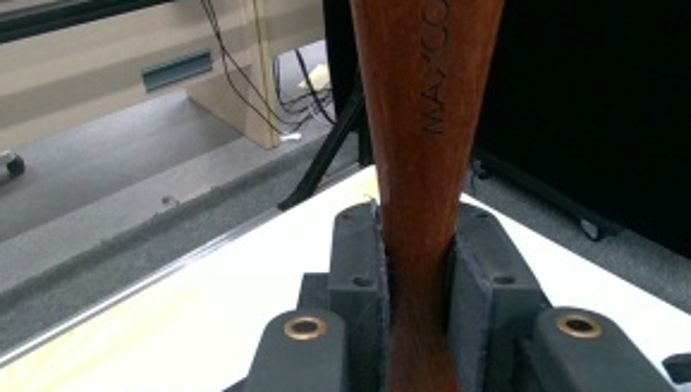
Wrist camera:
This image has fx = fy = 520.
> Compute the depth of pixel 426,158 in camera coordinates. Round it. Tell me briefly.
Roughly 8 cm.
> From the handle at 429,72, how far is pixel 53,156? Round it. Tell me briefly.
Somewhere around 201 cm.
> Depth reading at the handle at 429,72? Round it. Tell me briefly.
Roughly 7 cm.
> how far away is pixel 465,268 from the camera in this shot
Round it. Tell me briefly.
It's 9 cm away.
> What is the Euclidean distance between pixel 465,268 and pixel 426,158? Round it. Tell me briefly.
Looks like 2 cm.
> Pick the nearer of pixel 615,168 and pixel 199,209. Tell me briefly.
Pixel 615,168, it seems.
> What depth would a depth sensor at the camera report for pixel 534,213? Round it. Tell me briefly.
Looks like 157 cm.
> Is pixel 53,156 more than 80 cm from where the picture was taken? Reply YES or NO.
YES
